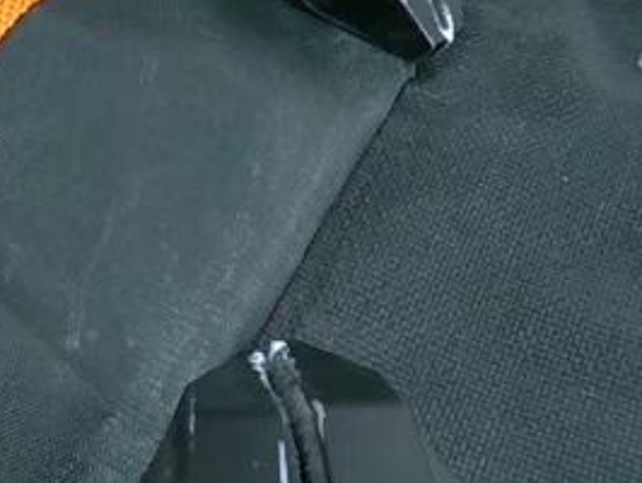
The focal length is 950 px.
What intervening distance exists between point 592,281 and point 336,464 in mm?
55

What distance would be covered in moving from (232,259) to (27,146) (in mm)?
30

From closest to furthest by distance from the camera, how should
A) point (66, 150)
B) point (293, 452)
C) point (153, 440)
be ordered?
point (293, 452) < point (153, 440) < point (66, 150)

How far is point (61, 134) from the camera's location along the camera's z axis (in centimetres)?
11.8

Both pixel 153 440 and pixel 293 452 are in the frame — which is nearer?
pixel 293 452

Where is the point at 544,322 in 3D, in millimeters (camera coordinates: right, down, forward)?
(25, 9, 111)

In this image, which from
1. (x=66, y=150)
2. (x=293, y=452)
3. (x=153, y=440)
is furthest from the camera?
(x=66, y=150)

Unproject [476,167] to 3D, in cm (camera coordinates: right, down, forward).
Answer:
(1.9, -0.9, 12.4)

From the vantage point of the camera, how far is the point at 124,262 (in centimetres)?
10.9

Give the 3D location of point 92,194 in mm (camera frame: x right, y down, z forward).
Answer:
(-28, -6, 113)

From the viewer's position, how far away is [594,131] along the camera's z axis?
130mm

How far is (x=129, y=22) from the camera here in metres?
0.13

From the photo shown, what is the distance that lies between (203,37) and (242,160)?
0.02 metres

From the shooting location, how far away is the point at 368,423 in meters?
0.07

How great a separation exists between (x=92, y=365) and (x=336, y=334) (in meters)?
0.03

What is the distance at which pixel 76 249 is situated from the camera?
108mm

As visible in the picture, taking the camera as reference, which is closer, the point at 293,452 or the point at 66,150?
the point at 293,452

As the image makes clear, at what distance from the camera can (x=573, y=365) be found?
0.352 feet

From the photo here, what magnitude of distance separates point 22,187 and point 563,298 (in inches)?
2.54

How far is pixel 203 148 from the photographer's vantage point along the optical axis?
0.12 metres

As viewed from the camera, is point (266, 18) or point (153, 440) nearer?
point (153, 440)

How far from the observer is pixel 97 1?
137 millimetres

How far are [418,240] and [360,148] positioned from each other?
0.049ft
